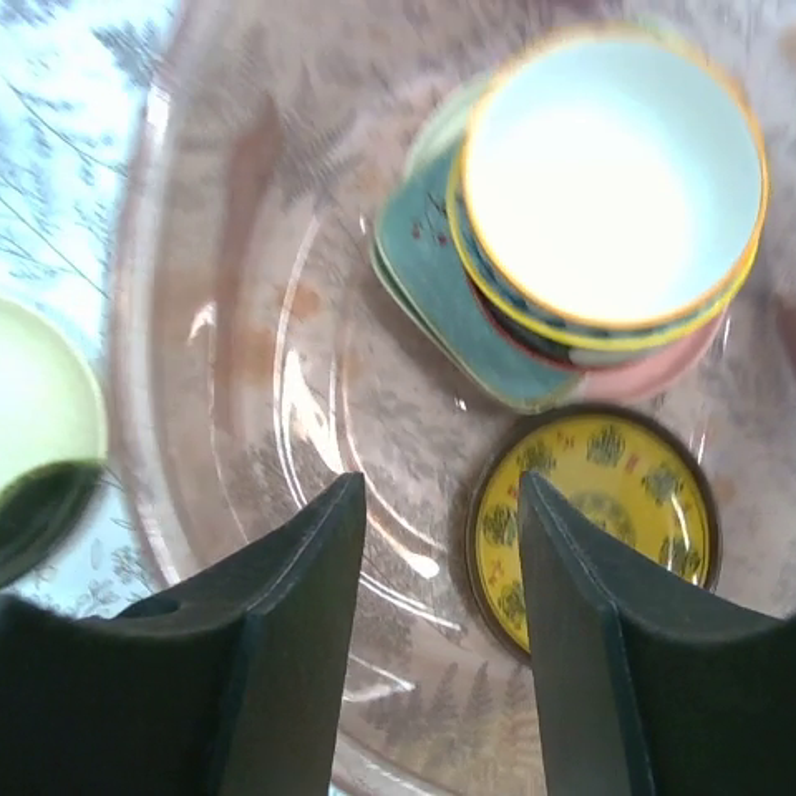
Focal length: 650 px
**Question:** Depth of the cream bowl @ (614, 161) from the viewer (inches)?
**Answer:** 9.8 in

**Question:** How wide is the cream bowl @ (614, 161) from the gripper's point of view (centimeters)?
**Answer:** 11.5 cm

